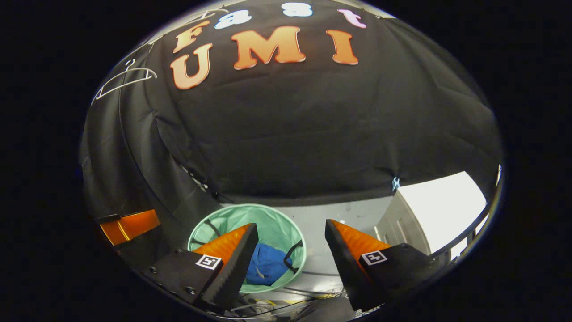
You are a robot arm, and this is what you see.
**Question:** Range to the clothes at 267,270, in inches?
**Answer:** 17.7

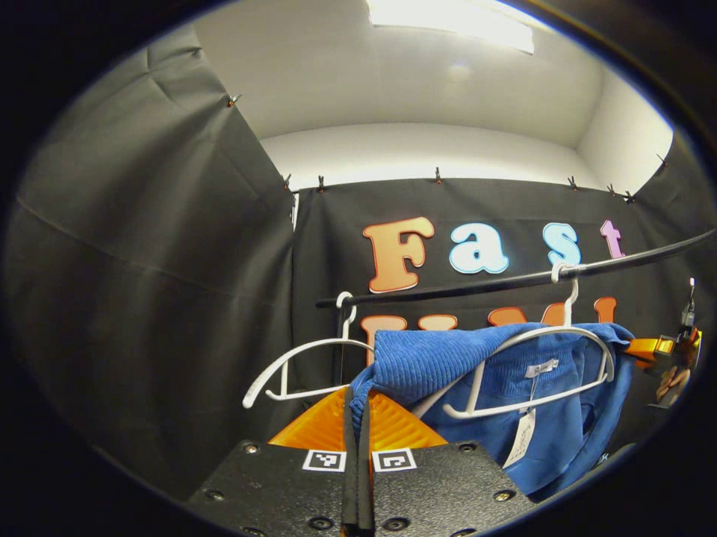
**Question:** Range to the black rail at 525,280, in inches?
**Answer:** 9.9

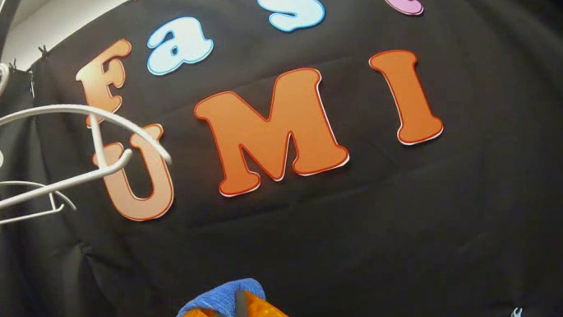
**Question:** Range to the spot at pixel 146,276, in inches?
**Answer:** 30.5

